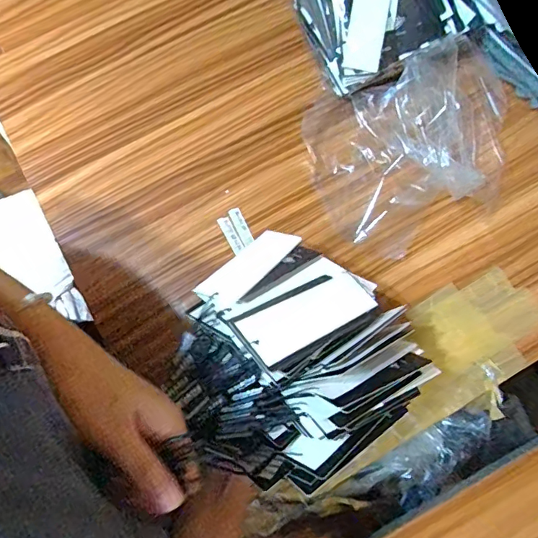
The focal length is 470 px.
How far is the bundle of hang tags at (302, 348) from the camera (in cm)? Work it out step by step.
Edge pixels: (193, 443), (374, 284)
Actual size: about 18.8 cm
Apparent size = sqrt((374 - 193)^2 + (443 - 284)^2) = 241 px
Distance = focal length * actual size / apparent size = 470 * 18.8 / 241 = 36.7 cm
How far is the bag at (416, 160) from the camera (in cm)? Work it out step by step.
Edge pixels: (312, 176), (506, 100)
Actual size: about 22.1 cm
Apparent size = sqrt((506 - 312)^2 + (176 - 100)^2) = 208 px
Distance = focal length * actual size / apparent size = 470 * 22.1 / 208 = 49.9 cm
